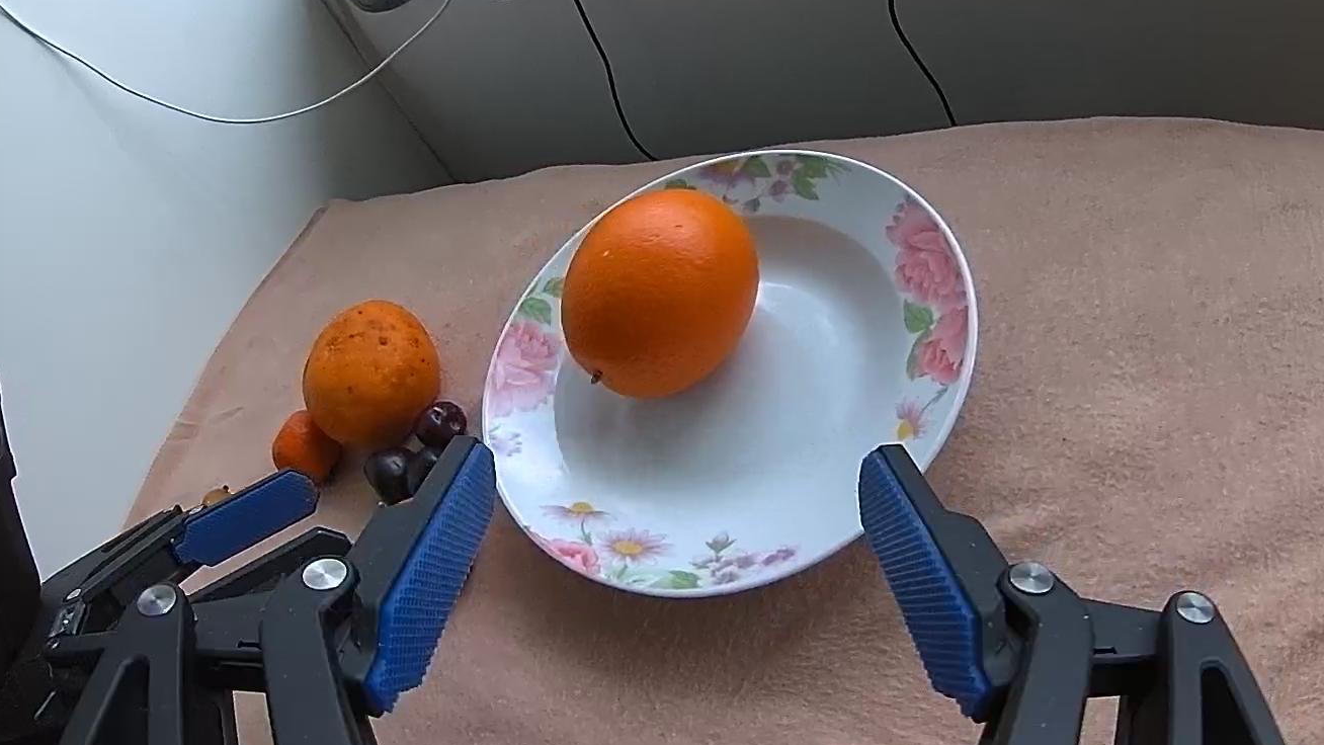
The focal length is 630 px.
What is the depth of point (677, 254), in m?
0.19
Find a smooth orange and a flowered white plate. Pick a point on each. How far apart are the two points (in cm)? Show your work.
Smooth orange: pixel (661, 294), depth ≈ 19.2 cm
Flowered white plate: pixel (942, 299), depth ≈ 18.4 cm
Difference in the image plane ≈ 8.9 cm
Depth difference = 19.2 - 18.4 = 0.8 cm
Straight-line distance = √(difference in the image plane² + depth difference²) = √(8.9² + 0.8²) = 8.9 cm
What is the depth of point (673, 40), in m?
0.43
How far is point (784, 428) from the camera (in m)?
0.20
